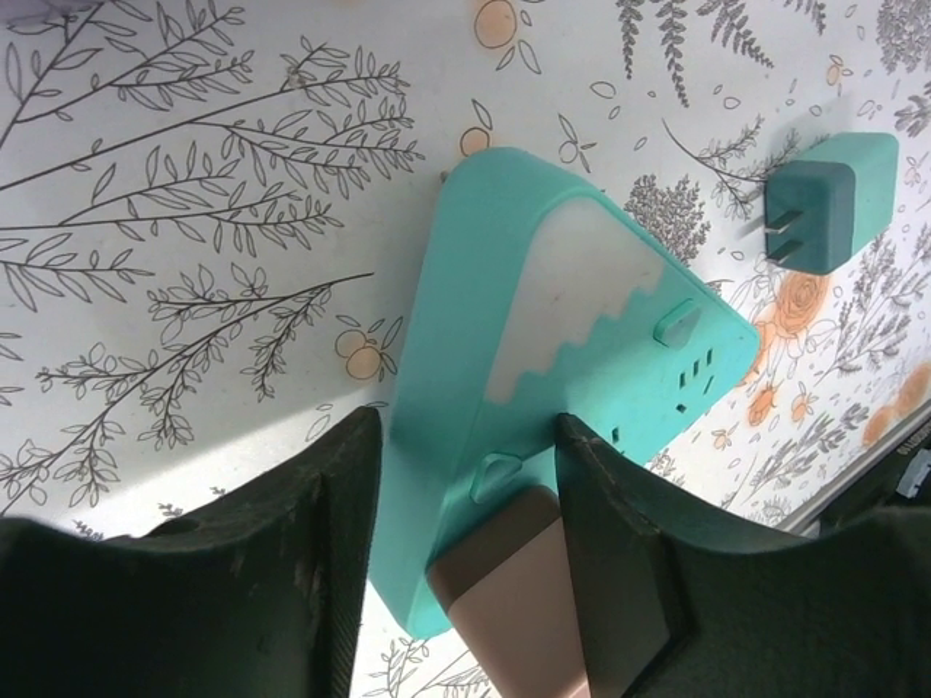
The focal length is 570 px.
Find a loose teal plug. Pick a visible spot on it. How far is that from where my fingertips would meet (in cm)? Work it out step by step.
Where the fingertips would meet: pixel (464, 422), depth ~ 14.9 cm
Loose teal plug: pixel (822, 204), depth ~ 20.7 cm
Forward = object depth - fingertip depth = 20.7 - 14.9 = 5.8 cm
Right of the fingertips ~ 13.1 cm
Down from the fingertips ~ -7.2 cm
Distance = sqrt(forward**2 + right**2 + down**2) = sqrt(5.8**2 + 13.1**2 + (-7.2)**2) = 16.0 cm
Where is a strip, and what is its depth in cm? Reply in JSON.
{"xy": [582, 291], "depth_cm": 12.5}
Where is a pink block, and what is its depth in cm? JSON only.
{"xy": [509, 618], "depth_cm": 12.7}
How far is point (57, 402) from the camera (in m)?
0.124
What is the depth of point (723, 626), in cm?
5.3
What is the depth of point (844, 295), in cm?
28.1
